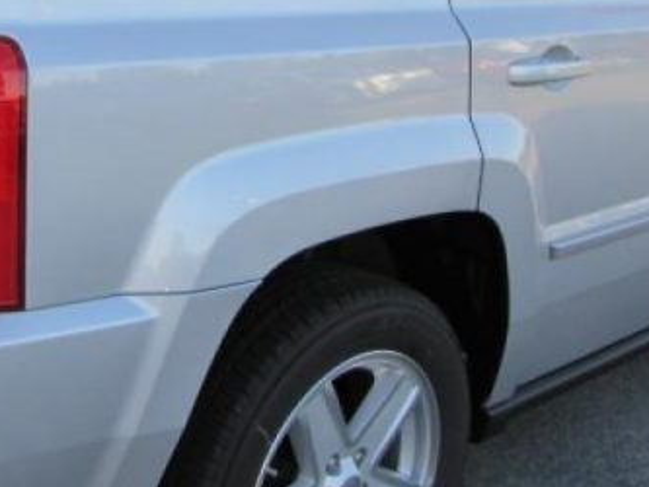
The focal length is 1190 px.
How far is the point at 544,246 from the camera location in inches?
111

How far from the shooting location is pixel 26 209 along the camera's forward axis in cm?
181

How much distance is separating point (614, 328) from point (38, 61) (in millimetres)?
1992

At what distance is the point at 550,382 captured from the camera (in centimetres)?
307

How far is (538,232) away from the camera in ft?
9.13

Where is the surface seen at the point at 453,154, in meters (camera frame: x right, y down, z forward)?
(0.26, -0.18, 2.45)

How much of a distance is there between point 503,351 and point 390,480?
0.44 m

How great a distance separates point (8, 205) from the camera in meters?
1.80

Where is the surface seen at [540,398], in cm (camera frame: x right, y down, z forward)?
(52, 37, 302)

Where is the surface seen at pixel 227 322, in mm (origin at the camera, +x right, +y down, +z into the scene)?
(-169, 135, 2072)

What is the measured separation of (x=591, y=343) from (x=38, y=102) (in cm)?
189

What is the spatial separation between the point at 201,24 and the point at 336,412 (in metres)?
0.86

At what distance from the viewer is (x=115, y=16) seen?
190 cm

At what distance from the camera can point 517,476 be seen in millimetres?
3420

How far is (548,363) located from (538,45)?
0.83 metres

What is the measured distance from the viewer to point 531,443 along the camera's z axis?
142 inches

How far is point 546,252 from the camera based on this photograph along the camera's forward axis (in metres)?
2.83
